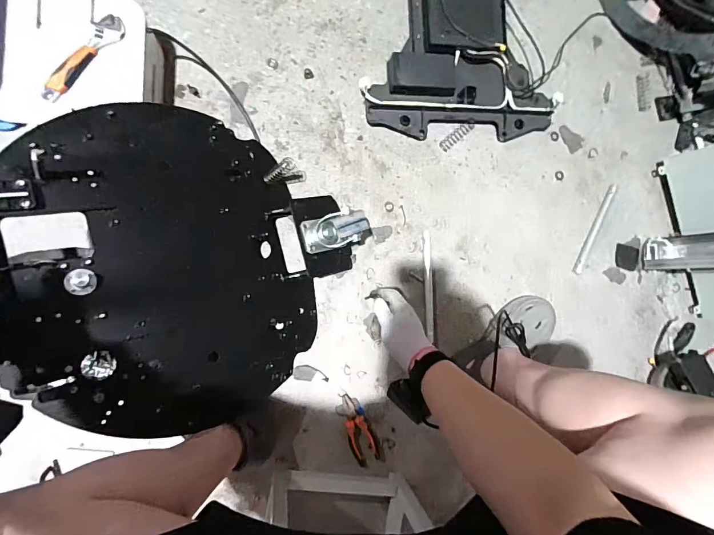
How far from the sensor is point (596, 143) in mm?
918

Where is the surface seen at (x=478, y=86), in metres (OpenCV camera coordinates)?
(0.276, -0.410, 0.828)

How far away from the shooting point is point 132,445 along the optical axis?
0.73 meters

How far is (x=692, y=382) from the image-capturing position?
0.84m

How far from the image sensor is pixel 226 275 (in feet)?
2.24

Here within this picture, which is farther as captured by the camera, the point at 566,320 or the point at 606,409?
the point at 566,320

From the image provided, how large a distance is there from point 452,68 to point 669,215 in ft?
2.18

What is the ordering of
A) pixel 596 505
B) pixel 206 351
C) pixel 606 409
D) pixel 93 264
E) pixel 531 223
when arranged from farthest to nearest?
pixel 531 223 → pixel 206 351 → pixel 93 264 → pixel 606 409 → pixel 596 505

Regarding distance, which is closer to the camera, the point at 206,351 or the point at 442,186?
the point at 206,351

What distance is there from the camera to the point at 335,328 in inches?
31.62

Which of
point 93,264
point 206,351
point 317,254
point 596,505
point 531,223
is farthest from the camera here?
point 531,223

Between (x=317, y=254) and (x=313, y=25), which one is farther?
(x=313, y=25)

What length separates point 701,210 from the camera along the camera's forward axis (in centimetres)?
85.2

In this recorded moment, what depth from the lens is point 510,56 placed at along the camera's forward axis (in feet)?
2.78

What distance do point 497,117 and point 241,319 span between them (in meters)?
0.72

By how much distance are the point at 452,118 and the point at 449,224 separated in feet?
0.80

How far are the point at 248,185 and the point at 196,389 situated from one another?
391mm

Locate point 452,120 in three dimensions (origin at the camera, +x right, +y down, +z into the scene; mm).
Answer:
(220, -341, 848)

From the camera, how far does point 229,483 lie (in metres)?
0.75

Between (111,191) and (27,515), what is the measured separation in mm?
473

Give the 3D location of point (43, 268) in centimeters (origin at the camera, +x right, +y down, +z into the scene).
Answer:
(-45.7, 0.2, 53.3)

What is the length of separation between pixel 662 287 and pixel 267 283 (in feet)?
3.27

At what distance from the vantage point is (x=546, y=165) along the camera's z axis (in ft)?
2.96
